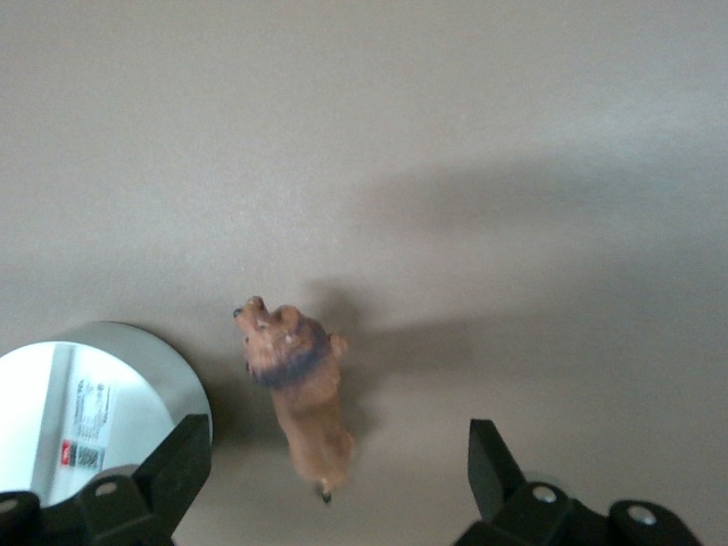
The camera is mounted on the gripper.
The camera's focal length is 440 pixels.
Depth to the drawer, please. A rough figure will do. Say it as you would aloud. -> not in this picture
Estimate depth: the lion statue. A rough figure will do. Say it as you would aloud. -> one hundred eighty-one millimetres
